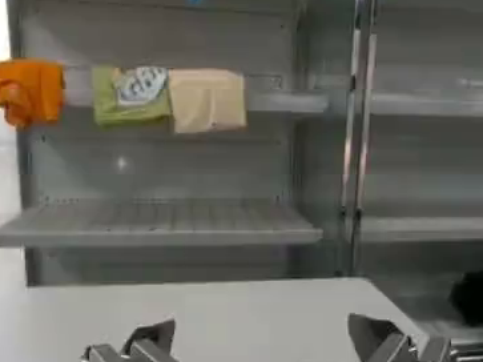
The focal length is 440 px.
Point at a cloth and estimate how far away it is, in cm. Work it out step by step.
Position in the image: (23, 81)
Edge pixels: (22, 60), (22, 125)
Apparent span = 125 - 60 = 65 px
True span ≈ 15.2 cm
Depth = focal length × true span / apparent span = 440 × 15.2 / 65 = 102.9 cm
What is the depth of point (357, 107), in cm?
106.9
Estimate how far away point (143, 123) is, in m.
1.094
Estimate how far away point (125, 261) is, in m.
1.529
